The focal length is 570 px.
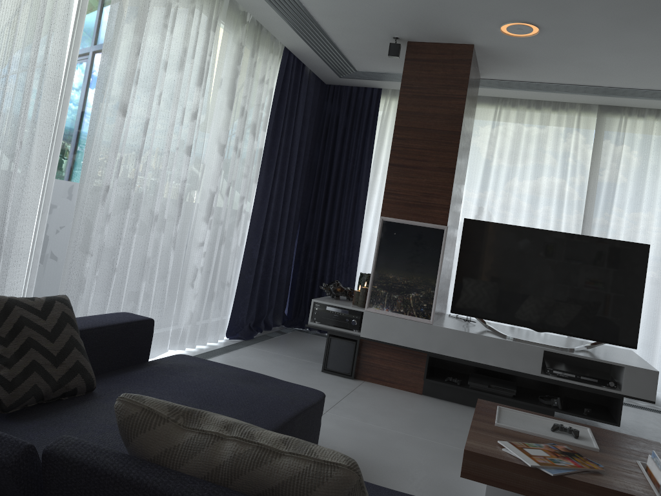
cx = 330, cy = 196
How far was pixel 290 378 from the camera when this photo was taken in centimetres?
390

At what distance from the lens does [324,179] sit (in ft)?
19.5

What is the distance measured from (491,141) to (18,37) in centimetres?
415

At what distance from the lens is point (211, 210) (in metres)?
4.14

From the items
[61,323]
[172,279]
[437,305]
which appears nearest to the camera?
[61,323]

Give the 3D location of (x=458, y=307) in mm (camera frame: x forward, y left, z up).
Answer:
(4157, -934, -806)

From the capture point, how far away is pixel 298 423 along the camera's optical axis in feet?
7.57

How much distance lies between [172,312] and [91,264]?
3.03ft

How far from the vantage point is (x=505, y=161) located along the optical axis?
5514 mm

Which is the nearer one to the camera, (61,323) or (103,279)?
(61,323)

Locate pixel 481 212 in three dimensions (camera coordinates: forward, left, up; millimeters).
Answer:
(5461, -1450, -150)

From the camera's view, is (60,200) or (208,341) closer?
(60,200)

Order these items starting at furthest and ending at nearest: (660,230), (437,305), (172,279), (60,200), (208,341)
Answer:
(660,230) > (208,341) > (437,305) > (172,279) > (60,200)

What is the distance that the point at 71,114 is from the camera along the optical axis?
3.13 meters

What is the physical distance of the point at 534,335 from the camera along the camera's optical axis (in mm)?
4321

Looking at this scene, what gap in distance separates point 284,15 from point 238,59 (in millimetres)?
469

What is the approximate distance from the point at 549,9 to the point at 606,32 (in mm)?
485

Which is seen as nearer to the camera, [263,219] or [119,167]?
[119,167]

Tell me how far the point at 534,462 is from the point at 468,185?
12.3 feet

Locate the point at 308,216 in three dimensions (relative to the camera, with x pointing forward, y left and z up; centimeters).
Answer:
(591, 23, -20)

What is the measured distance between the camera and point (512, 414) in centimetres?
261

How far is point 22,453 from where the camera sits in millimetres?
966

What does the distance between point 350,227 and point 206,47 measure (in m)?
2.58
